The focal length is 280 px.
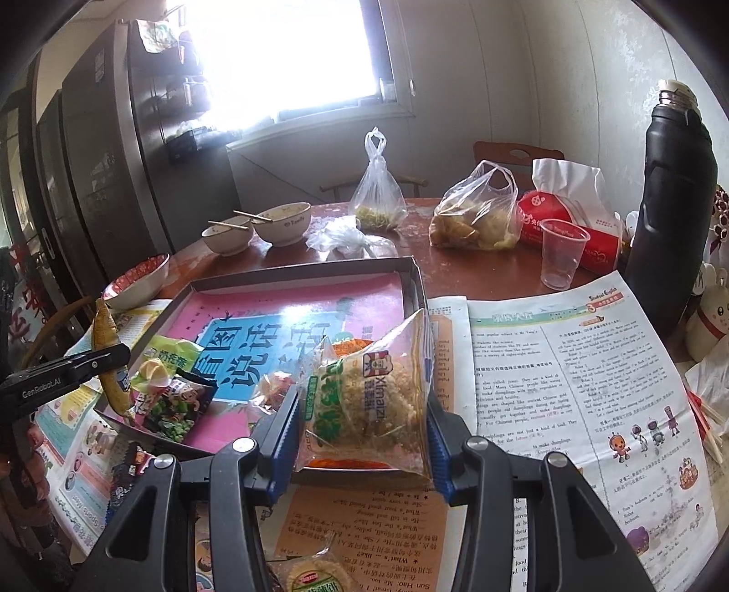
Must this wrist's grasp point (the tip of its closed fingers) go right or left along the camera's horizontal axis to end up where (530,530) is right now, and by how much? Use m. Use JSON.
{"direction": "right", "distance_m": 0.050}

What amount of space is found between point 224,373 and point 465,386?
0.685 feet

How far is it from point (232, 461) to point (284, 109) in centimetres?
150.3

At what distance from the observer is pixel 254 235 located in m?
0.578

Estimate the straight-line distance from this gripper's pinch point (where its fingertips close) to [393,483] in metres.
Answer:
0.058

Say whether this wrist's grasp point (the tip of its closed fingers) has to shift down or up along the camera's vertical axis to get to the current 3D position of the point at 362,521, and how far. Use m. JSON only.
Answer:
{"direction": "down", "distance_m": 0.084}

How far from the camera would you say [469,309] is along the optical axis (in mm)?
275

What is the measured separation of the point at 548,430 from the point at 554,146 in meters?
1.276

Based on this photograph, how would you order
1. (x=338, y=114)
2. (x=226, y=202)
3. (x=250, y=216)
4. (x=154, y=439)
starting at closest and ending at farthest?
(x=154, y=439)
(x=250, y=216)
(x=338, y=114)
(x=226, y=202)

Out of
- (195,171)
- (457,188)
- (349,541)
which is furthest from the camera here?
(195,171)

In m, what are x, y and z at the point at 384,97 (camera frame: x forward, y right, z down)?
(0.984, 0.103, -1.012)

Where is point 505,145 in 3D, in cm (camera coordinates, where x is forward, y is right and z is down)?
(86.5, 58.6, -70.4)

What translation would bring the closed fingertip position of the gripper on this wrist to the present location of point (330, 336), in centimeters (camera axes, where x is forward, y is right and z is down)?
(12.5, -3.0, -2.0)

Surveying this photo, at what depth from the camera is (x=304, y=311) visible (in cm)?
29.0

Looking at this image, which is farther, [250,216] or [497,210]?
[250,216]

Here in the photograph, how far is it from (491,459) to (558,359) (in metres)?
0.195

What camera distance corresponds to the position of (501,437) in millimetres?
162

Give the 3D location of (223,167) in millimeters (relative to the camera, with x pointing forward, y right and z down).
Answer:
(1093, -668, -731)

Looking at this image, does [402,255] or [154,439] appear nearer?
[154,439]

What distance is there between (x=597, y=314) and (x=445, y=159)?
114.4 centimetres

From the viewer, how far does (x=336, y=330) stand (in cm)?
25.9

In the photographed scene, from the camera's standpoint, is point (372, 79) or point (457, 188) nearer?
point (457, 188)

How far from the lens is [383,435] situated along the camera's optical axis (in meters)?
0.093

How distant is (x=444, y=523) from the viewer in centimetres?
12.5

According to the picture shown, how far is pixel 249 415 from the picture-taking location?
0.524 ft

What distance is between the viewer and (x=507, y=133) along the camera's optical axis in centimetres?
96.1

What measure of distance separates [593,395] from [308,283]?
0.318 metres
